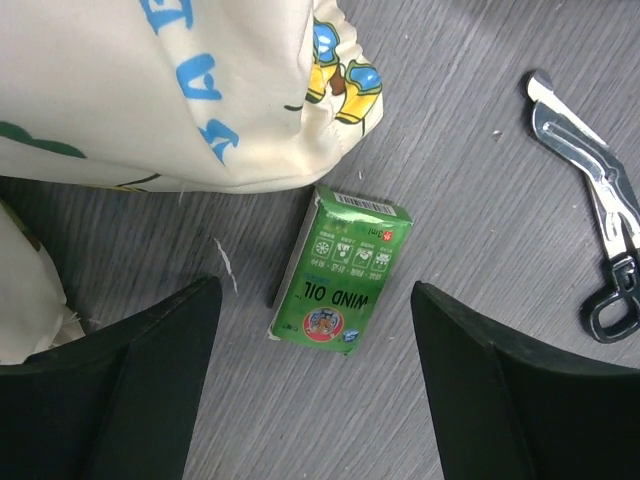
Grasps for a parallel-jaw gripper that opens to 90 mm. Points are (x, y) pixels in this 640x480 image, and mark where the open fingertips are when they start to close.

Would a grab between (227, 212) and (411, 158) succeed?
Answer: No

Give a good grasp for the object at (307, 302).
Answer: [[260, 248], [395, 282]]

